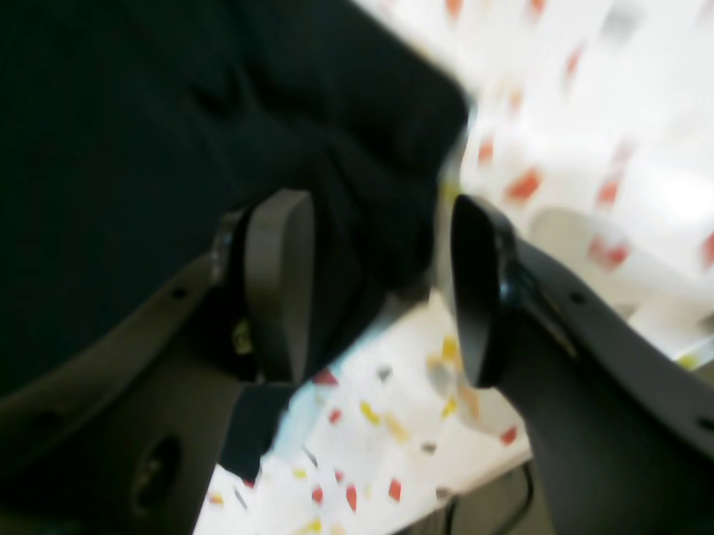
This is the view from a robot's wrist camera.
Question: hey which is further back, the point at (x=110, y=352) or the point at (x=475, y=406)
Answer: the point at (x=475, y=406)

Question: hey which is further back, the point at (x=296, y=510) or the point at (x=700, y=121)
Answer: the point at (x=296, y=510)

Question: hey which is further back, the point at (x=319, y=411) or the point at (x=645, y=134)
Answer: the point at (x=319, y=411)

